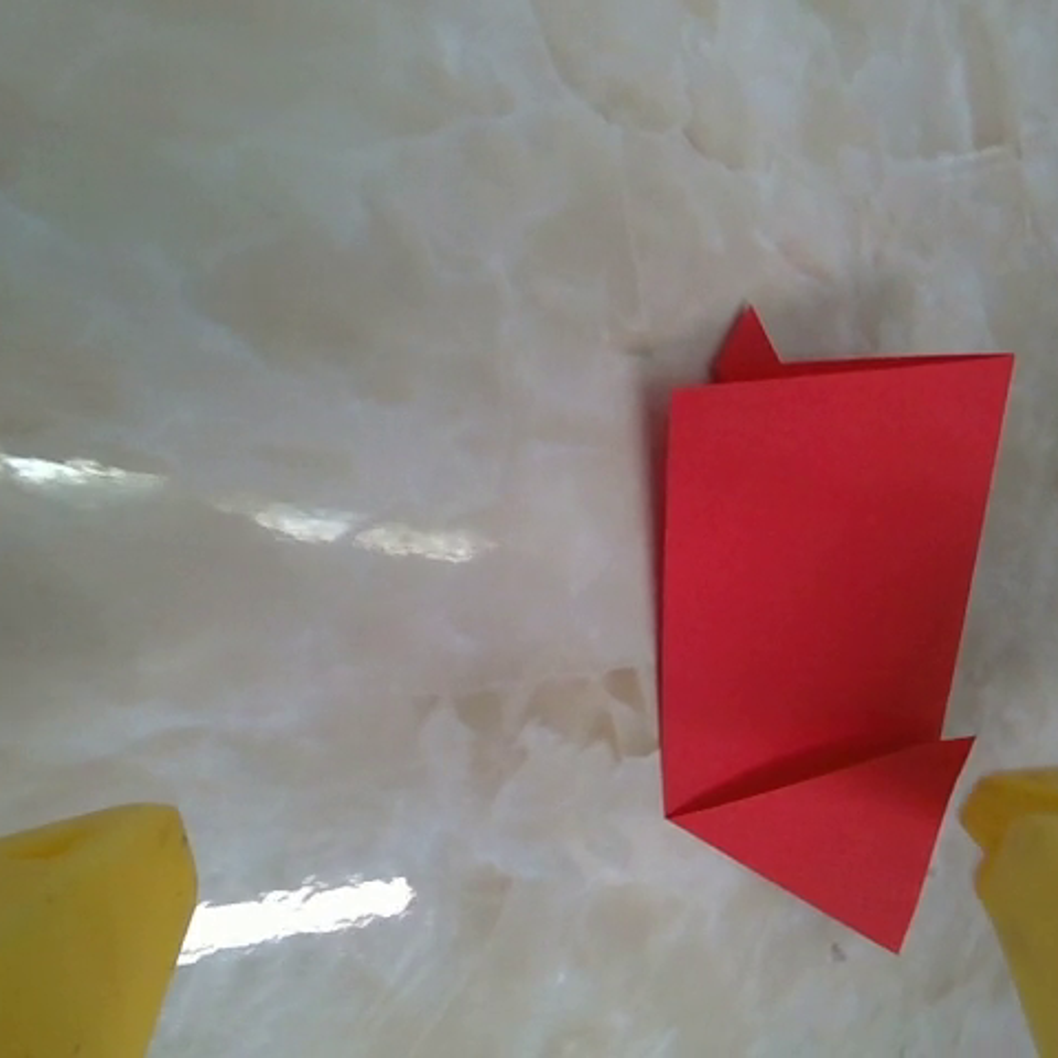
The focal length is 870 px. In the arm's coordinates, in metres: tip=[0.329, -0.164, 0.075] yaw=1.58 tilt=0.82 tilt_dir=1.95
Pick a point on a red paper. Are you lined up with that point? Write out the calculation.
Red paper: at (825, 483)
Spot straight below the gripper: (308, 693)
Gap right in the image ~ 0.101 m
Gap up in the image ~ 0.028 m
Image right, in the arm's axes = (cos(yaw), sin(yaw)) = (cos(1.58), sin(1.58)) = (-0.009, 1.000)
Image up, in the arm's axes = (-sin(yaw), cos(yaw)) = (-1.000, -0.009)
Move = gap right * image right + gap up * image up = 0.101 * (-0.009, 1.000) + 0.028 * (-1.000, -0.009) = (-0.029, 0.101) m
Goal = tip + move = (0.329, -0.164) + (-0.029, 0.101) = (0.300, -0.063) m
Length of the move = sqrt((-0.029)**2 + 0.101**2) = 0.105 m
Lined up (within 0.02 m)? 0.105 >= 0.02, so no
